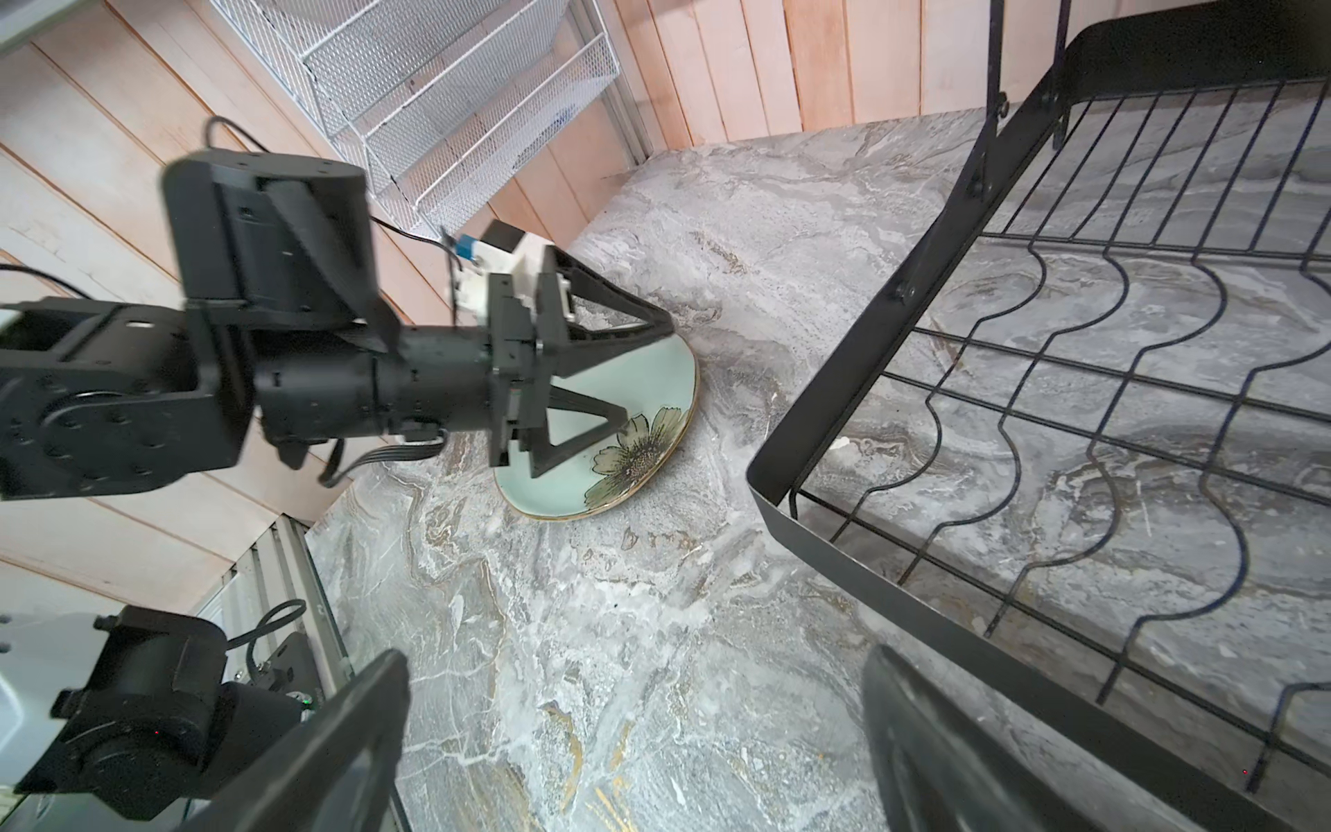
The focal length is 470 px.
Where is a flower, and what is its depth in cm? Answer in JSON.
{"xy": [626, 460], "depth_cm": 37.2}
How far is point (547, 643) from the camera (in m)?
0.31
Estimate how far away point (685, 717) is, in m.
0.25
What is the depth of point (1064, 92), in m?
0.34
